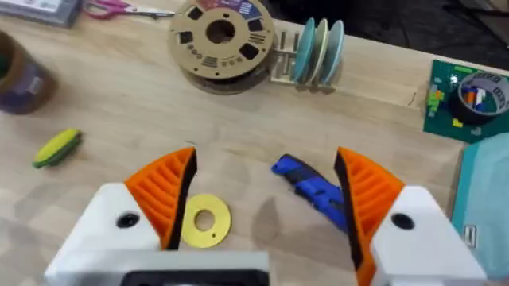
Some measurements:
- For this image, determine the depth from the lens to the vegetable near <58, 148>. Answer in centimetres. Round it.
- 52 centimetres
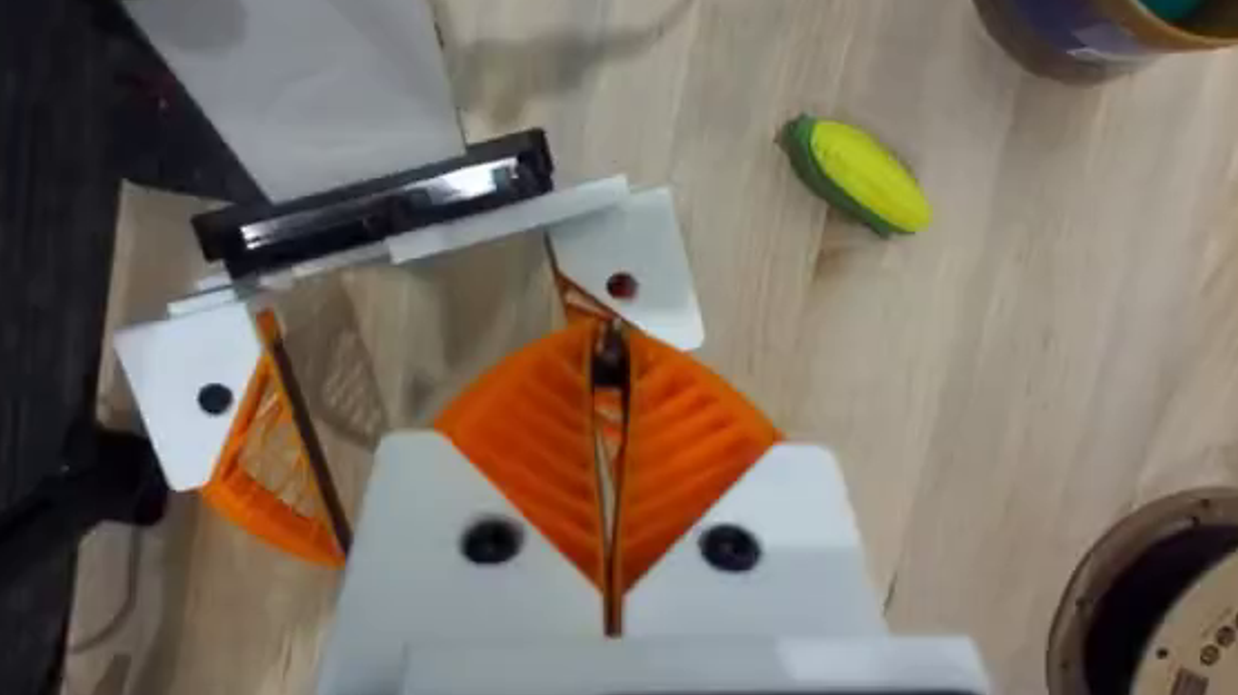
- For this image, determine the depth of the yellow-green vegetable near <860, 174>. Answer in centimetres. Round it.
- 41 centimetres
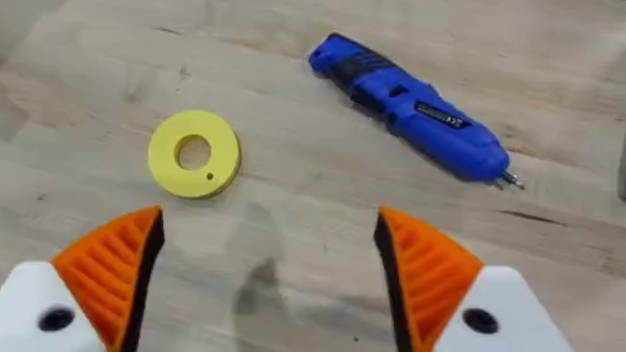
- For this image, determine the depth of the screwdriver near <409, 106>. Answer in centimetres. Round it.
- 40 centimetres
